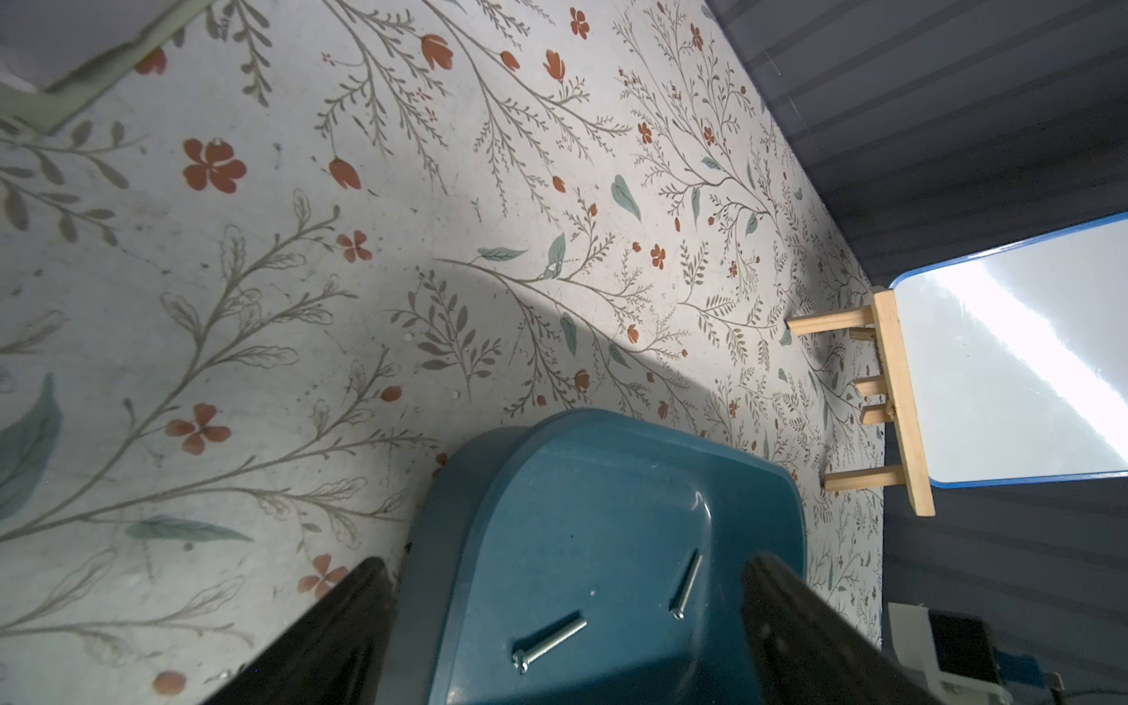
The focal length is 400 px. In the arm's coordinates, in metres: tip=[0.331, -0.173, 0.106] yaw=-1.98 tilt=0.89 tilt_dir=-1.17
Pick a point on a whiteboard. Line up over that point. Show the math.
Whiteboard: at (1012, 316)
Where the gripper would land: (426, 508)
Gap right in the image ≈ 0.425 m
Gap up in the image ≈ 0.105 m
Image right, in the arm's axes = (cos(yaw), sin(yaw)) = (cos(-1.98), sin(-1.98)) = (-0.398, -0.917)
Image up, in the arm's axes = (-sin(yaw), cos(yaw)) = (0.917, -0.398)
Move = gap right × image right + gap up × image up = 0.425 × (-0.398, -0.917) + 0.105 × (0.917, -0.398) = (-0.073, -0.432) m
Goal = tip + move = (0.331, -0.173) + (-0.073, -0.432) = (0.258, -0.605) m
Distance to move = √((-0.073)² + (-0.432)²) = 0.438 m
Lined up to begin with (within 0.02 m)? 0.438 ≥ 0.02, so no
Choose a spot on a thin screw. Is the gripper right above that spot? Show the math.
Thin screw: at (523, 657)
Where the gripper would land: (426, 508)
Gap right in the image ≈ 0.045 m
Gap up in the image ≈ -0.067 m
Image right, in the arm's axes = (cos(yaw), sin(yaw)) = (cos(-1.98), sin(-1.98)) = (-0.398, -0.917)
Image up, in the arm's axes = (-sin(yaw), cos(yaw)) = (0.917, -0.398)
Move = gap right × image right + gap up × image up = 0.045 × (-0.398, -0.917) + (-0.067) × (0.917, -0.398) = (-0.079, -0.015) m
Goal = tip + move = (0.331, -0.173) + (-0.079, -0.015) = (0.252, -0.188) m
Distance to move = √((-0.079)² + (-0.015)²) = 0.080 m
Lined up (within 0.02 m)? 0.080 ≥ 0.02, so no
